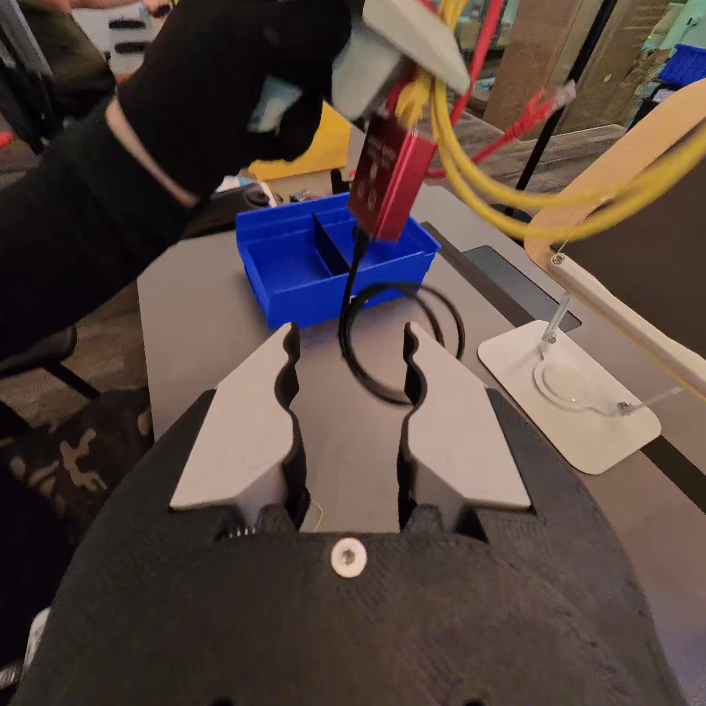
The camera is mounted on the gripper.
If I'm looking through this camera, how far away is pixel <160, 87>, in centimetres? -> Approx. 17.7 centimetres
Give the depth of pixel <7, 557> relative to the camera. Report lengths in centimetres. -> Approx. 26.0 centimetres
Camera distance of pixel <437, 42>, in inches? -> Approx. 5.8 inches
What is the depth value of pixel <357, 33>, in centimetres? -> Approx. 15.7 centimetres
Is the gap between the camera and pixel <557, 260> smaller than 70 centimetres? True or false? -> True
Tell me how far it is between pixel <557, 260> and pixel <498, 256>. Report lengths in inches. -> Approx. 12.4 inches
